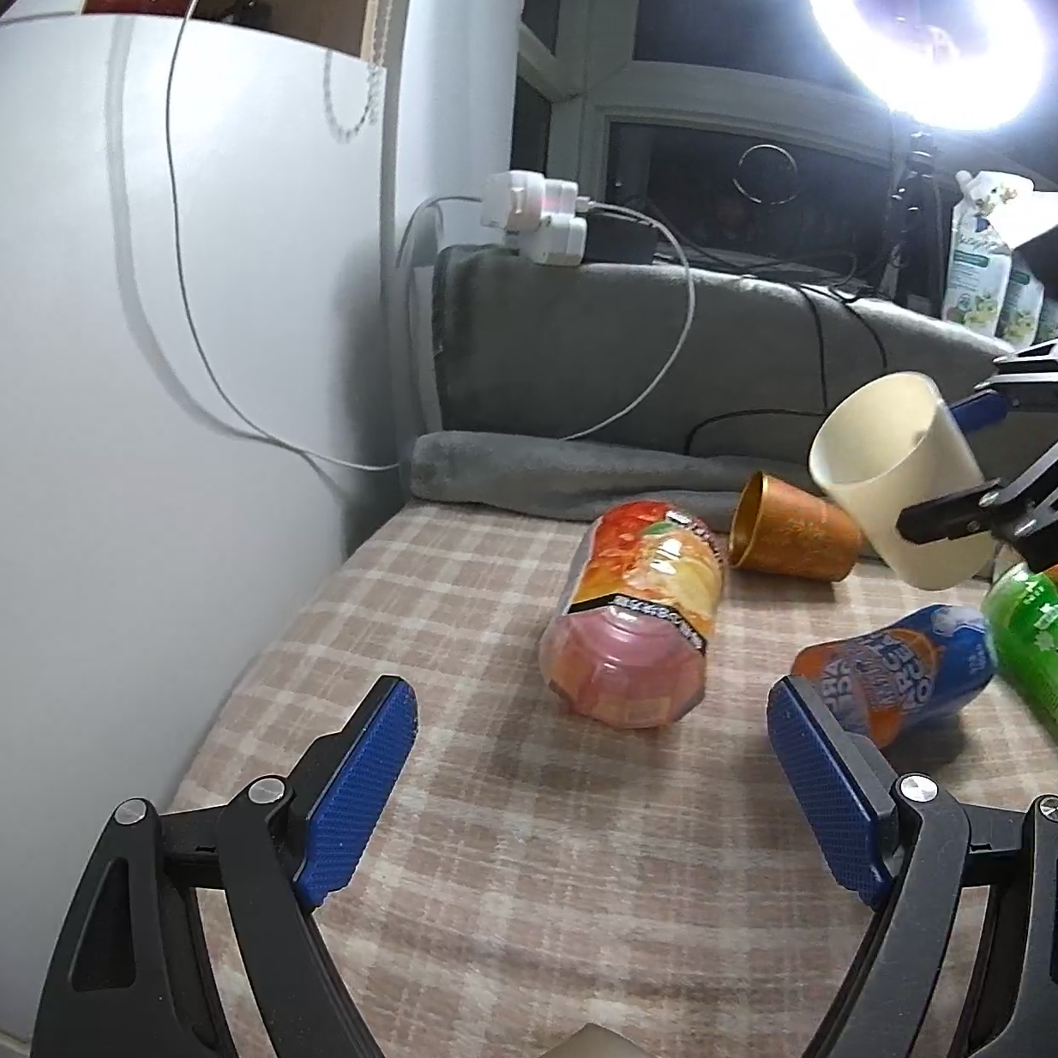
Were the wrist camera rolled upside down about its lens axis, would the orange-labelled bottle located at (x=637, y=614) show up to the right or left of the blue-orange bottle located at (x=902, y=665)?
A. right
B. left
A
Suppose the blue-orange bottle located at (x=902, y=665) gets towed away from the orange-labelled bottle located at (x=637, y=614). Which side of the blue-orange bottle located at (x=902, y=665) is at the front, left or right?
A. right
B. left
A
